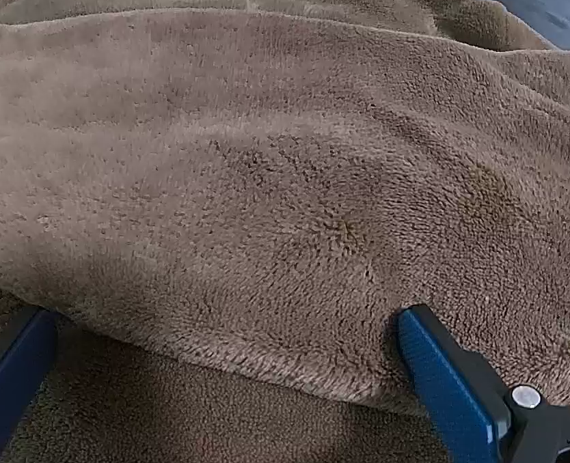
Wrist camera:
How far back from the lens is the spot at (136, 132) in centimetres? A rough figure will do. Digits only. 14
What's the camera's distance to the spot at (424, 29) in centimetres? A rough figure will do. Digits only. 20
hey which is further back, the spot at (3, 369) or the spot at (220, 425) spot at (220, 425)
What depth does the camera see the spot at (561, 188) at in centimetres? A rough figure will do. Digits only. 13
